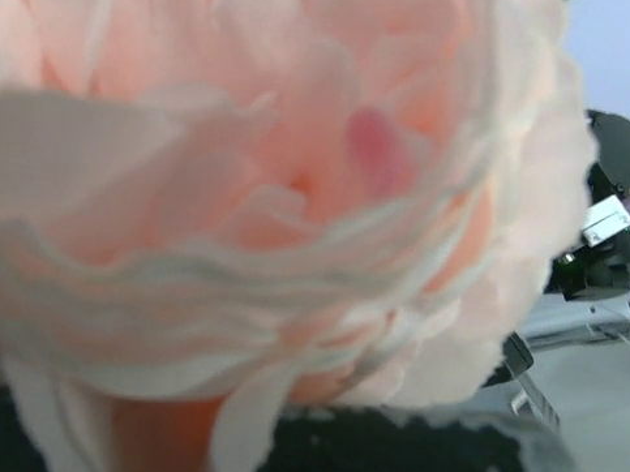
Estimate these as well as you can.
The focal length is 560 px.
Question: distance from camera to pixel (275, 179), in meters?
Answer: Maybe 0.068 meters.

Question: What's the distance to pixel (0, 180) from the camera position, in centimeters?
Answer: Maybe 5.8 centimeters.

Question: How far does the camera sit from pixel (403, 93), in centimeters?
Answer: Pixel (403, 93) sits about 7.2 centimeters away.

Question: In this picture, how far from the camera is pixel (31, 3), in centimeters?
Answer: Approximately 6.5 centimeters.

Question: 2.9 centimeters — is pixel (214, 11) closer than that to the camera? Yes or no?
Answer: No

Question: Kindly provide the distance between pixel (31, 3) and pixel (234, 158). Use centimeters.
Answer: Just about 3.1 centimeters.

